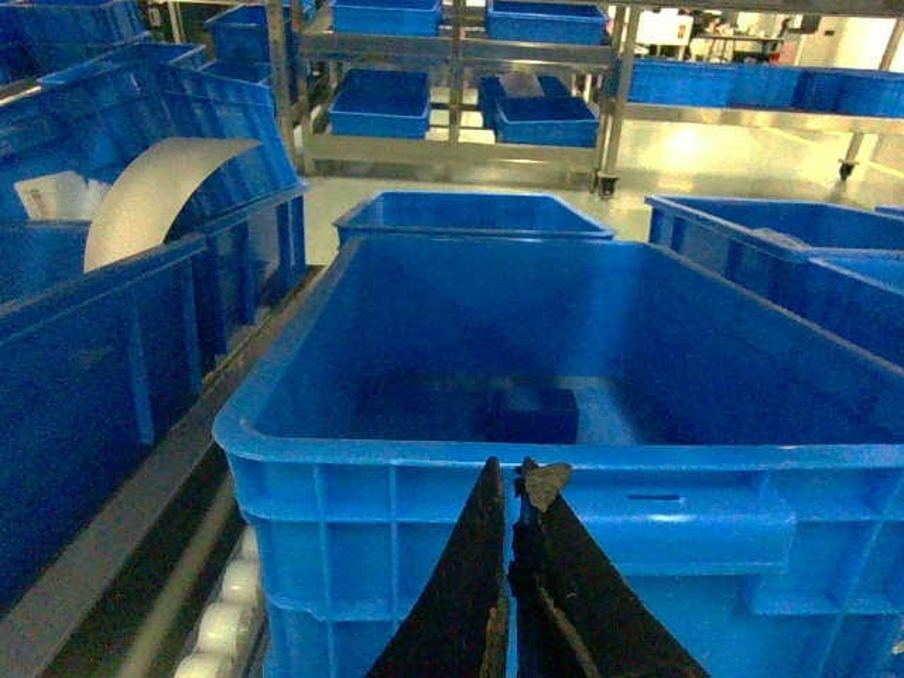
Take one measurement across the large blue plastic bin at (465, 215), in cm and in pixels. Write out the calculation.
Actual size ≈ 33.4 cm
Edges: (341, 217), (582, 214)
Size in the image = √((582 - 341)² + (217 - 214)²) = 241 px
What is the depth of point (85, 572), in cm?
33.6
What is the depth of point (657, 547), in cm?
20.0
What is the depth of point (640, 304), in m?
0.597
